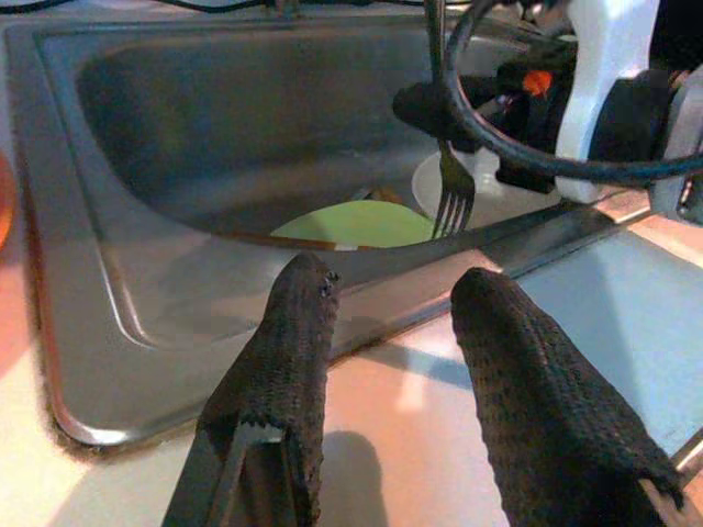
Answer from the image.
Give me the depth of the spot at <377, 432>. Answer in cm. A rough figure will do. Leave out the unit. 11
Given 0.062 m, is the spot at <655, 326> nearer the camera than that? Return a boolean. False
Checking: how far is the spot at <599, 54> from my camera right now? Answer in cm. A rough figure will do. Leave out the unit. 15
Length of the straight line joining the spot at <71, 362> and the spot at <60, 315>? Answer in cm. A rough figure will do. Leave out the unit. 2
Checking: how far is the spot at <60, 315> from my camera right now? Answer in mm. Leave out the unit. 126
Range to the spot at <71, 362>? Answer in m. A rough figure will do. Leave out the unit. 0.11
